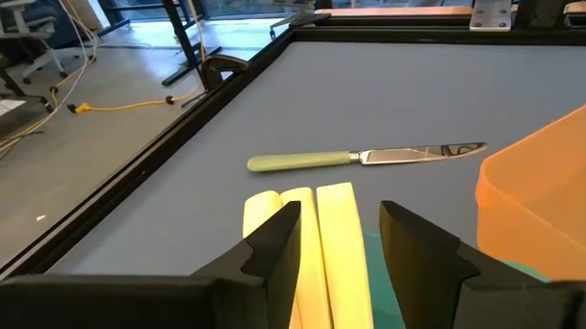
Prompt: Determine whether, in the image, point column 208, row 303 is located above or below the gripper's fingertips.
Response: below

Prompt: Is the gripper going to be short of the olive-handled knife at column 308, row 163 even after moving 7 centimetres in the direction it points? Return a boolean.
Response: true

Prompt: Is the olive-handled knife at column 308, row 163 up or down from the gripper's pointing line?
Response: down

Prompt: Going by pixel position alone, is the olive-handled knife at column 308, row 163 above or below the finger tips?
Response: above

